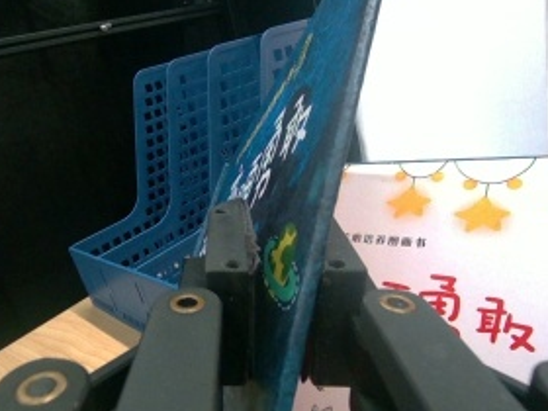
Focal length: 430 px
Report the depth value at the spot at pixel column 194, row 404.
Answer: 2.0 inches
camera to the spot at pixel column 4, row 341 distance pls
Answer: 43.9 inches
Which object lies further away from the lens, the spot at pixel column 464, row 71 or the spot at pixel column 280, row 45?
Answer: The spot at pixel column 464, row 71
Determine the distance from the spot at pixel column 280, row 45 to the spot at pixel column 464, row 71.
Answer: 55.8 inches
